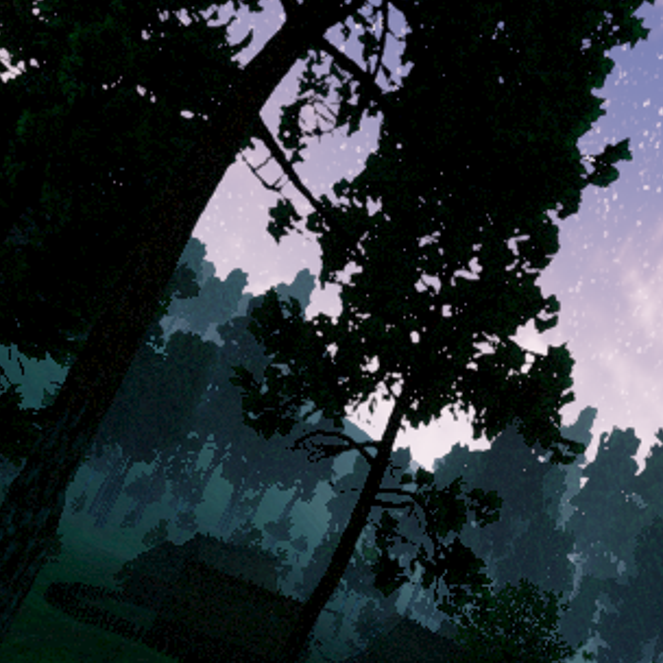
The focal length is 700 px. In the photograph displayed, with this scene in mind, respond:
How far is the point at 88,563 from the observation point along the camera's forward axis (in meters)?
81.3

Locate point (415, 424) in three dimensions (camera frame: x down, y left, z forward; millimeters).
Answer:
(2691, -2546, 19696)

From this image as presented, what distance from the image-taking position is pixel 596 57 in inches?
571

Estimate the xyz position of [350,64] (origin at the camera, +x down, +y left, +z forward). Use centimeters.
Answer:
(-605, -62, 1671)

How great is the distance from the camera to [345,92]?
77.6 feet

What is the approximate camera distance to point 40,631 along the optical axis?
47.3 m

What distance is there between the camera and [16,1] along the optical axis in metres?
22.7

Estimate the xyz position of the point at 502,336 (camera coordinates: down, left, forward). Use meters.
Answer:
(0.18, -4.88, 18.91)

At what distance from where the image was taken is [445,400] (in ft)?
57.8

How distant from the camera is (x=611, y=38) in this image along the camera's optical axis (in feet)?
42.1

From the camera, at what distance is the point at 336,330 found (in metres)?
21.8

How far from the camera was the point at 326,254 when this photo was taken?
21801mm
